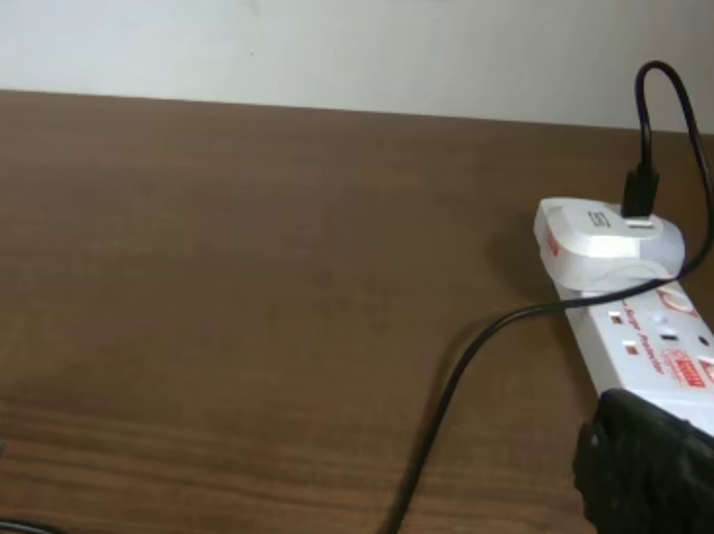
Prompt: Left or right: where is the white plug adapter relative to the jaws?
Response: right

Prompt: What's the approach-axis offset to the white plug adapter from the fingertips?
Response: 0.179 m

